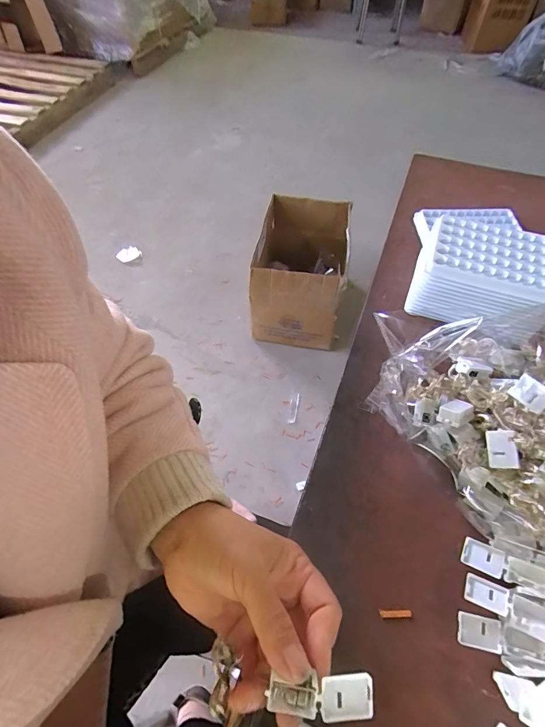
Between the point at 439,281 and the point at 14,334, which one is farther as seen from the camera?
the point at 439,281

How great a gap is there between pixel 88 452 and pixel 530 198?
25.80 inches

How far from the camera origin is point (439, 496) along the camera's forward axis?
1.080 ft

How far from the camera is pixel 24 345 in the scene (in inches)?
8.43

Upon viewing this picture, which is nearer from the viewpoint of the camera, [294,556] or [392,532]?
[294,556]

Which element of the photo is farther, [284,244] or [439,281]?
[284,244]

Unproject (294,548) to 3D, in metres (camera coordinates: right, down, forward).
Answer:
(0.016, 0.128, 0.268)

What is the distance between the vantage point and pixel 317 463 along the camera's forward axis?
0.344 meters

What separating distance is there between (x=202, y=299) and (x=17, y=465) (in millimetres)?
1284

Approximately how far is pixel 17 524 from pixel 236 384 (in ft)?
3.417

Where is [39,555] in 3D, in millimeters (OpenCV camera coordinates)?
(-129, 106, 214)

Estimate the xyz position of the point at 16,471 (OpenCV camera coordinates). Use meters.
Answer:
(-0.133, 0.056, 0.201)

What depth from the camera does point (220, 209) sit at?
1.862 meters

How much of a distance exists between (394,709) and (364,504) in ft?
0.428

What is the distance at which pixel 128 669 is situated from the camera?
45.7 cm

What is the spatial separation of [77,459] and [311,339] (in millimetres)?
1044

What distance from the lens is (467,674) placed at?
0.260 metres

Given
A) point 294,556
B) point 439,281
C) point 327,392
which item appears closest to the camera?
point 294,556

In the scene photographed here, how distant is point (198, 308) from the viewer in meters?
1.412

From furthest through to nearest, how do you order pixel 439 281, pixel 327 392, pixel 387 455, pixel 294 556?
1. pixel 327 392
2. pixel 439 281
3. pixel 387 455
4. pixel 294 556

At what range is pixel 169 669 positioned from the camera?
0.829m

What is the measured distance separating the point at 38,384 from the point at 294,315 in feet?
3.320

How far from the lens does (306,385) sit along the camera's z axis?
1.225 metres
